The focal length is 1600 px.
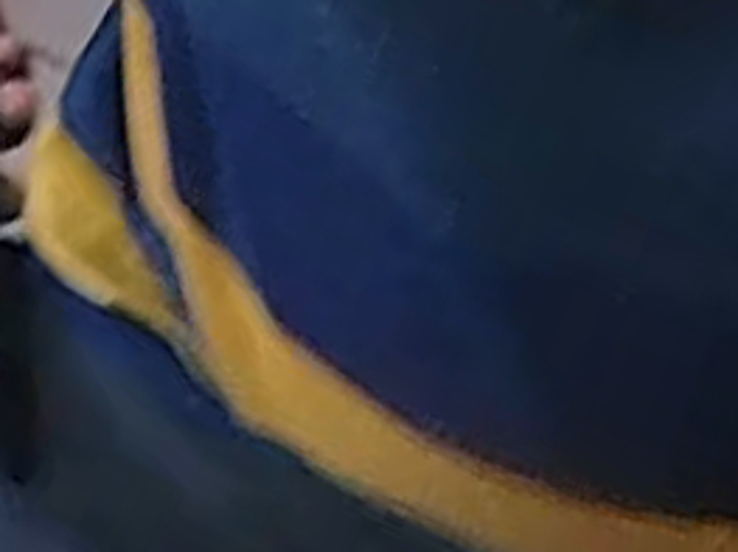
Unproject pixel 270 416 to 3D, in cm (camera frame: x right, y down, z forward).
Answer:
(-2.5, 3.6, 41.7)

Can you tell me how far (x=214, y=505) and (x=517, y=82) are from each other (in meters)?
0.23

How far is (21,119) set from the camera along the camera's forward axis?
0.57 metres

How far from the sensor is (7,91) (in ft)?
1.85

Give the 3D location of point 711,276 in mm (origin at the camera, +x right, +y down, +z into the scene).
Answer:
(67, 0, 324)

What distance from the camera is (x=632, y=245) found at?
32.3 centimetres

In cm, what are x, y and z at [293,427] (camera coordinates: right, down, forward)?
(-2.0, 3.9, 41.4)

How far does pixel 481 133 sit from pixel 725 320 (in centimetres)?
6.3

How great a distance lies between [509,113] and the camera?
312 mm

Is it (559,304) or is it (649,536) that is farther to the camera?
(649,536)

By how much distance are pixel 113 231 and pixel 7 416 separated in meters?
0.07

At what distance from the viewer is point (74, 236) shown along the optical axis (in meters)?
0.50

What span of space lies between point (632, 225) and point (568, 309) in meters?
0.03

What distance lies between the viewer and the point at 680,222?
315mm

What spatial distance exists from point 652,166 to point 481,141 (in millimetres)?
34

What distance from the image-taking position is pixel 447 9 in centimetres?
30.2

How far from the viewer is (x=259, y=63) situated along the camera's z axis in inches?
13.82

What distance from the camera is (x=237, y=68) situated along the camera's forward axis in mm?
361

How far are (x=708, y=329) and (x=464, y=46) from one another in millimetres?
80
